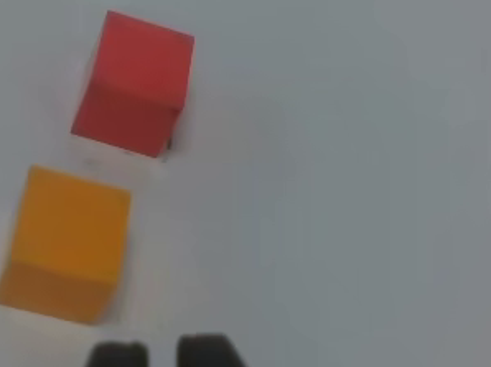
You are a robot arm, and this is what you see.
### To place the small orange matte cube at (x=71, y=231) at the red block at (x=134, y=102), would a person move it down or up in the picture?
up

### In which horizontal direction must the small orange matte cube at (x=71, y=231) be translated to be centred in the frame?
right

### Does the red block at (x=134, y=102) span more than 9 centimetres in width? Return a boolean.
False

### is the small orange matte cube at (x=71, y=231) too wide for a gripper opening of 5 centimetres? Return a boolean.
False

